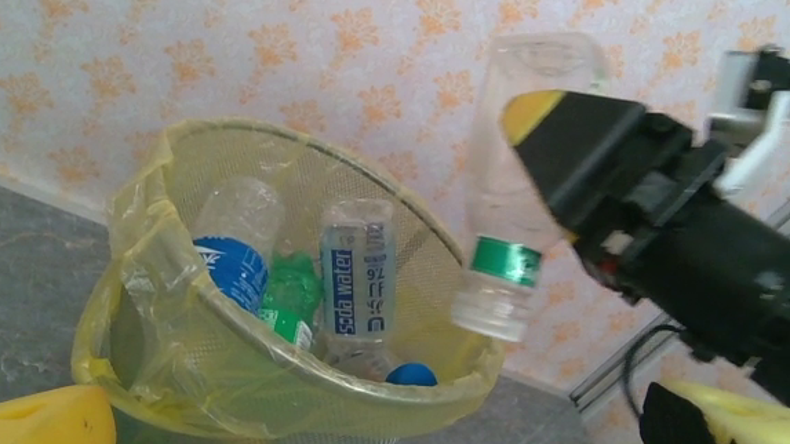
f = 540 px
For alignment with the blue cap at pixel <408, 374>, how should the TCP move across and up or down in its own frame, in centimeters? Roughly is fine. right by 2 cm and down by 17 cm
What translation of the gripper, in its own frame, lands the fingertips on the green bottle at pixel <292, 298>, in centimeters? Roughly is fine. left by 6 cm, down by 16 cm and forward by 26 cm
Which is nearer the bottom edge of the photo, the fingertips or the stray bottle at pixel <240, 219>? the fingertips
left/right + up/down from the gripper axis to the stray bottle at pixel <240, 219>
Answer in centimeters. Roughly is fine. left by 9 cm and down by 10 cm
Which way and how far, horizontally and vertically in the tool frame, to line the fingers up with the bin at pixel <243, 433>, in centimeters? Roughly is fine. left by 7 cm and down by 15 cm
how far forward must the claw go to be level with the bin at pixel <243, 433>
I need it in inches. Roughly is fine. 5 in
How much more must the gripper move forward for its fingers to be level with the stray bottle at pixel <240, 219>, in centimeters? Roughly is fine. 27 cm
